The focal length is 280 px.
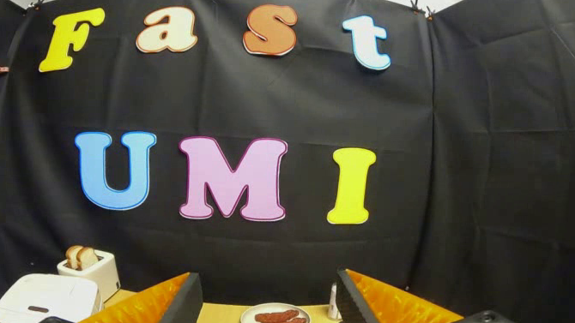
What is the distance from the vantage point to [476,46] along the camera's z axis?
93.5 centimetres

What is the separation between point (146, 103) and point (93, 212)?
0.506 meters

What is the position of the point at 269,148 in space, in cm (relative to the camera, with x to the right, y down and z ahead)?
(-5.9, -4.9, 93.2)

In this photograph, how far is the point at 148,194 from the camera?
0.860 metres

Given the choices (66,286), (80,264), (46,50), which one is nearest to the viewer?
(66,286)

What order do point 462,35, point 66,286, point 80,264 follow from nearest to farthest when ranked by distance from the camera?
point 66,286, point 80,264, point 462,35

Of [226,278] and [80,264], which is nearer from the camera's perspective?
[80,264]

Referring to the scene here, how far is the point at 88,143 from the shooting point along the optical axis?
31.93 inches

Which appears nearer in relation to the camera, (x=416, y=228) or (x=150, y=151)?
(x=150, y=151)

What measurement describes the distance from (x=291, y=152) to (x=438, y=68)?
2.981ft

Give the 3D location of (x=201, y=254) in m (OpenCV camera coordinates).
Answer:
(-0.295, 0.370, 0.878)

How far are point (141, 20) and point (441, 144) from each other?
138.8 cm

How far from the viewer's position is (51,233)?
748 millimetres

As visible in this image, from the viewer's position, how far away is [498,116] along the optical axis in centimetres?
82.8

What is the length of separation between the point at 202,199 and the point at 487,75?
4.157ft

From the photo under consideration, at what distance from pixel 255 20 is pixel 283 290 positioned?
118.2 cm

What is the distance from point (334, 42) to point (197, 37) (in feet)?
1.815

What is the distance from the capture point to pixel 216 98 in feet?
2.981

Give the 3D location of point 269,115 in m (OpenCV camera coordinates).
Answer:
(-0.060, -0.182, 0.943)

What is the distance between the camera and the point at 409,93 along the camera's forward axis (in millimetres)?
1093

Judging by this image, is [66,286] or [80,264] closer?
[66,286]

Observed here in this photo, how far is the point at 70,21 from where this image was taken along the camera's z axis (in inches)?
29.20

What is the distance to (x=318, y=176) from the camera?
3.137 feet
